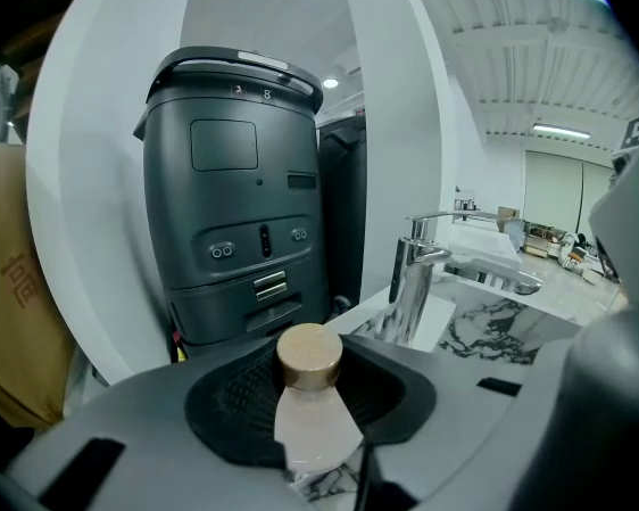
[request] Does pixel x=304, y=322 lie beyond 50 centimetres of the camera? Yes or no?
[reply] yes
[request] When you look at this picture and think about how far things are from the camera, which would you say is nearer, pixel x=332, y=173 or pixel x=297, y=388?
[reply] pixel x=297, y=388
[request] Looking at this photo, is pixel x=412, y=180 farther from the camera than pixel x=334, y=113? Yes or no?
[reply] no
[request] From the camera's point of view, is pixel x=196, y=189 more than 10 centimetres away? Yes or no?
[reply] yes
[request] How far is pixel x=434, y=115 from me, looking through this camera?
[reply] 33.2 centimetres
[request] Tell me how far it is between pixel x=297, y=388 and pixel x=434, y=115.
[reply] 59.5 centimetres
